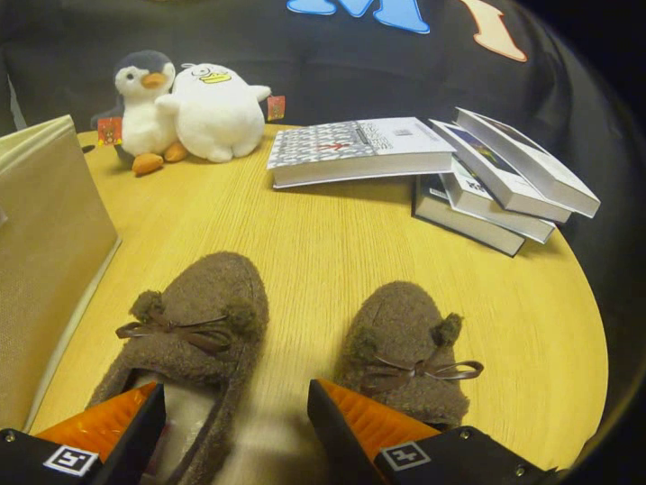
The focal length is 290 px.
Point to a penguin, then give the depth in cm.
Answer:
[145, 113], 34.8 cm

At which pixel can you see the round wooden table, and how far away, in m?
(336, 234), 0.338 m

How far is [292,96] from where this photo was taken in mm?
665

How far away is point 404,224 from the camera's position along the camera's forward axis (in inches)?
14.43

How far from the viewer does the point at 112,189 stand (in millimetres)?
367

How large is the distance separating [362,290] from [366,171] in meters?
0.18

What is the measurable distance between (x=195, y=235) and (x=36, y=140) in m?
0.21

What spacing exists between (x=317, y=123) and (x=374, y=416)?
74.8 centimetres

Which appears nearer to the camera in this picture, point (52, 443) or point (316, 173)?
point (52, 443)

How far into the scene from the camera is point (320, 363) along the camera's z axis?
22.4 centimetres

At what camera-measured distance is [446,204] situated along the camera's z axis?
357 millimetres

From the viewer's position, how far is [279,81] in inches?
24.99

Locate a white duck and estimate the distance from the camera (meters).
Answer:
(214,113), 0.378 meters

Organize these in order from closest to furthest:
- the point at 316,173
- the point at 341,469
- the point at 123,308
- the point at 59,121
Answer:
the point at 341,469 → the point at 59,121 → the point at 123,308 → the point at 316,173

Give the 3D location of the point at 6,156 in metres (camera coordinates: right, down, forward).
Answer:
(-0.195, -0.078, 0.101)

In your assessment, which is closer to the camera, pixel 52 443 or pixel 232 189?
pixel 52 443

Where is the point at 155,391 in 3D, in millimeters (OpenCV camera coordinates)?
(-76, 83, 107)

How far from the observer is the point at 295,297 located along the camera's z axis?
0.27 metres

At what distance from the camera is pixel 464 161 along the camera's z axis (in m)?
0.39

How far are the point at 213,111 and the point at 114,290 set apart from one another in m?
0.32
